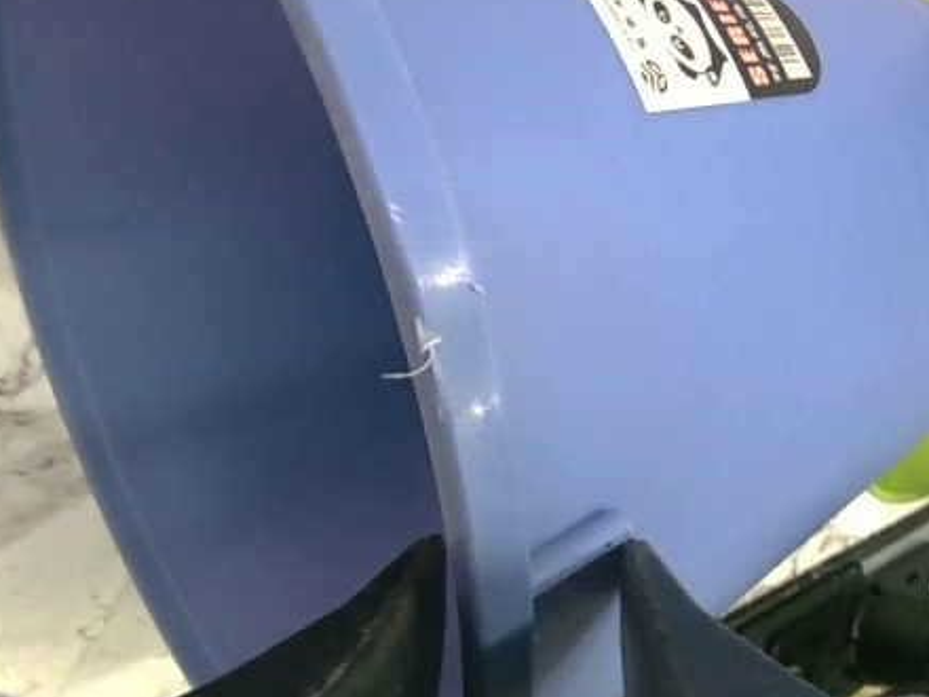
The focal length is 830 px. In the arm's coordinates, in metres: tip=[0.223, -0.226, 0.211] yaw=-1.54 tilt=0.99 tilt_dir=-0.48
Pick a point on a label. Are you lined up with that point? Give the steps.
Label: pixel (702, 36)
Going straight down, the gripper lands at: (529, 558)
Error right in the picture ≈ 0.033 m
Error up in the picture ≈ 0.097 m
Picture right, in the arm's axes = (cos(yaw), sin(yaw)) = (cos(-1.54), sin(-1.54)) = (0.031, -1.000)
Picture up, in the arm's axes = (-sin(yaw), cos(yaw)) = (1.000, 0.031)
Move = error right × picture right + error up × picture up = 0.033 × (0.031, -1.000) + 0.097 × (1.000, 0.031) = (0.098, -0.030) m
New position = tip + move = (0.223, -0.226) + (0.098, -0.030) = (0.321, -0.256) m
Length of the move = √(0.098² + (-0.030)²) = 0.102 m
Lined up (within 0.02 m)? 0.102 ≥ 0.02, so no
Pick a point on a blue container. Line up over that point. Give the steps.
Blue container: pixel (514, 248)
Going straight down, the gripper lands at: (529, 558)
Error right in the picture ≈ -0.020 m
Error up in the picture ≈ 0.049 m
Picture right, in the arm's axes = (cos(yaw), sin(yaw)) = (cos(-1.54), sin(-1.54)) = (0.031, -1.000)
Picture up, in the arm's axes = (-sin(yaw), cos(yaw)) = (1.000, 0.031)
Move = error right × picture right + error up × picture up = -0.020 × (0.031, -1.000) + 0.049 × (1.000, 0.031) = (0.048, 0.022) m
New position = tip + move = (0.223, -0.226) + (0.048, 0.022) = (0.271, -0.204) m
Length of the move = √(0.048² + 0.022²) = 0.053 m
Already lined up (within 0.02 m)? 0.053 ≥ 0.02, so no
